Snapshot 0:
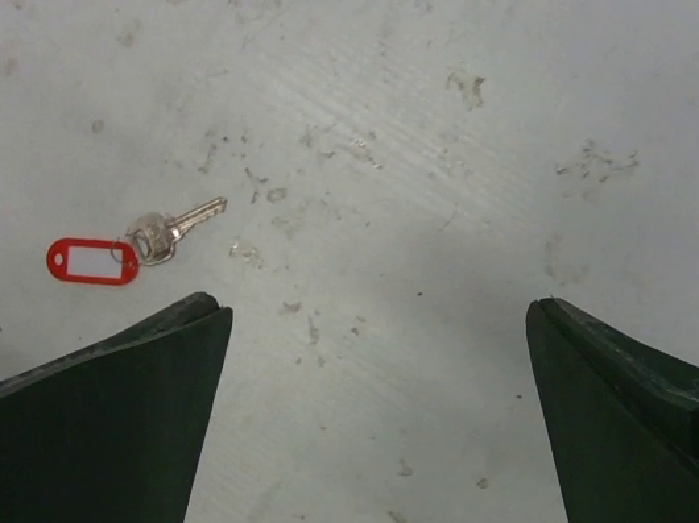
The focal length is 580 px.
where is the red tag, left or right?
left
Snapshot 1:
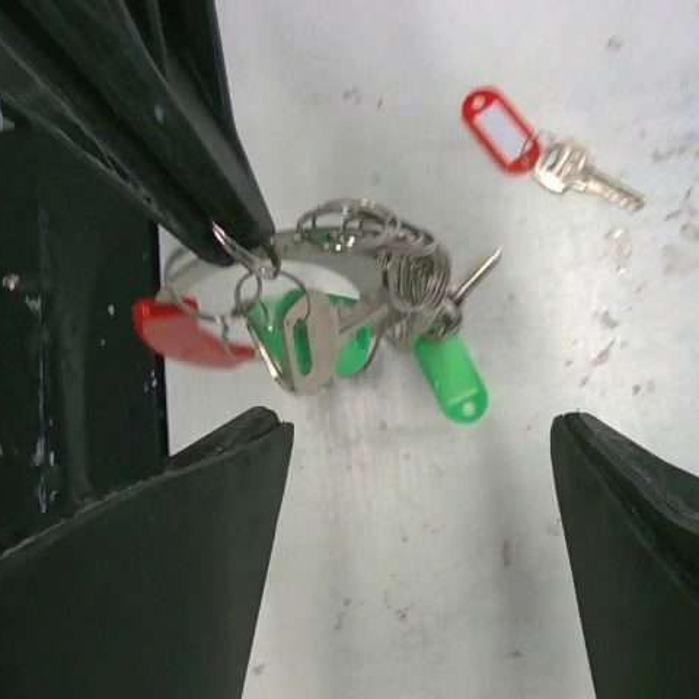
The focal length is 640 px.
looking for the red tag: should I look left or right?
right
